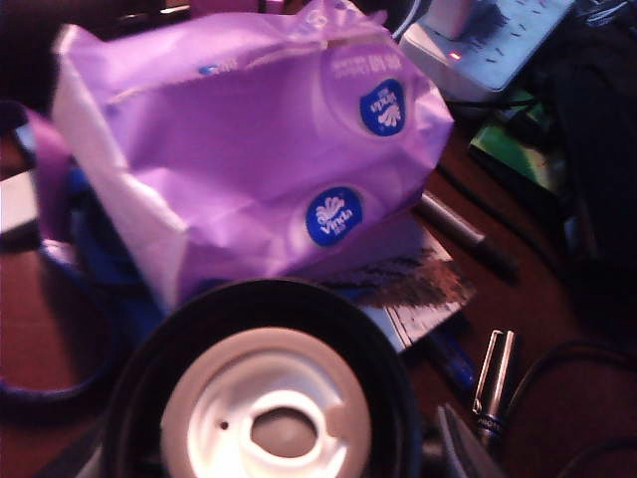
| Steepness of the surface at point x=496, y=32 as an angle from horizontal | 3° |
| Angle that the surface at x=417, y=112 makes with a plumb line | 74° |
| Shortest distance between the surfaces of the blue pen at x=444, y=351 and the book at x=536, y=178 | 10.2 centimeters |
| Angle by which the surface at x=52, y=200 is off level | 52° |
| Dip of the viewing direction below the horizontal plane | 59° |
